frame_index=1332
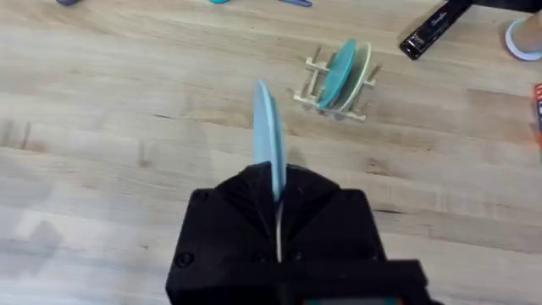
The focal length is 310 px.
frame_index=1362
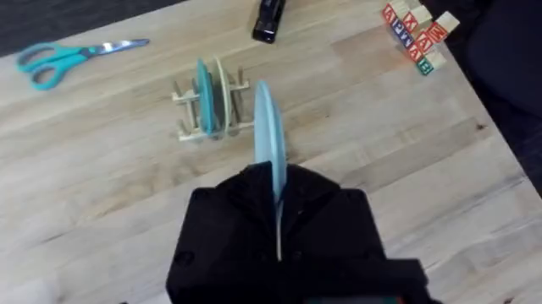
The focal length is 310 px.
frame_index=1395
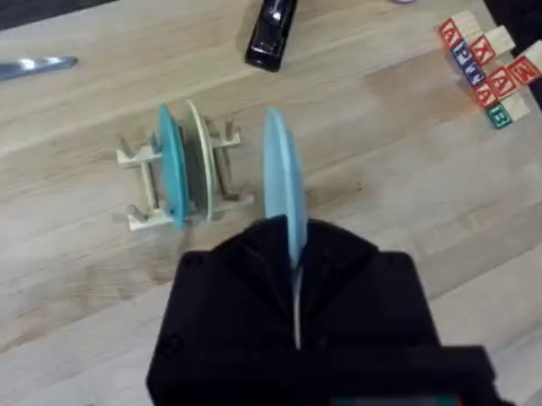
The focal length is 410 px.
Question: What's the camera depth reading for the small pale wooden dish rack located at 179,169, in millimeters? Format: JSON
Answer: {"value_mm": 328}

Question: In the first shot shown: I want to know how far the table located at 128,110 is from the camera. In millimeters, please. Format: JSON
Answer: {"value_mm": 524}

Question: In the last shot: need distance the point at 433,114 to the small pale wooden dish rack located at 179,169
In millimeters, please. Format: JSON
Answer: {"value_mm": 332}

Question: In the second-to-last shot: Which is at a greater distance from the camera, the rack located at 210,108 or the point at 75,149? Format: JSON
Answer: {"value": "point at 75,149"}

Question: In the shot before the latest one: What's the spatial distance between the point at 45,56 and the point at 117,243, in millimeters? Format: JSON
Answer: {"value_mm": 332}

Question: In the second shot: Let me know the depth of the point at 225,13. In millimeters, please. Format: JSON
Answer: {"value_mm": 571}

